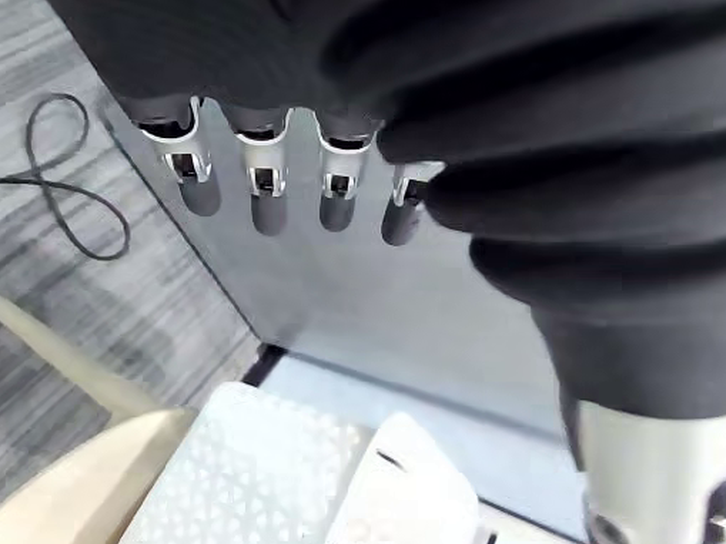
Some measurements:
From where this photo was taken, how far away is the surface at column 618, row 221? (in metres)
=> around 0.069 metres
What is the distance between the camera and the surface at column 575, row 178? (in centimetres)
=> around 6.7 centimetres
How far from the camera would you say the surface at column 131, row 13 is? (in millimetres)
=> around 72 millimetres
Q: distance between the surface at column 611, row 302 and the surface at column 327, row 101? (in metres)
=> around 0.060 metres
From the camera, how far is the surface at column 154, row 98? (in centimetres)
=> around 9.3 centimetres
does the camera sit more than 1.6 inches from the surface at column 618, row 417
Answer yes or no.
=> yes
